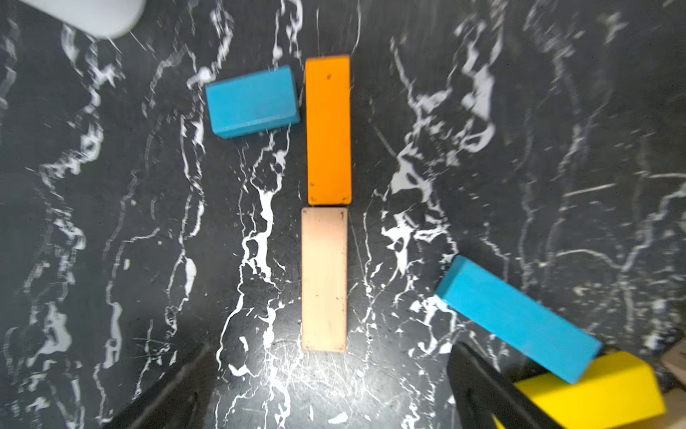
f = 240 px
Of point x=55, y=50 and point x=592, y=395, the shallower in depth is point x=592, y=395.
The camera sees point x=268, y=62 at a depth of 19 cm.
Measured from the camera, point x=187, y=208 is 19 cm away.
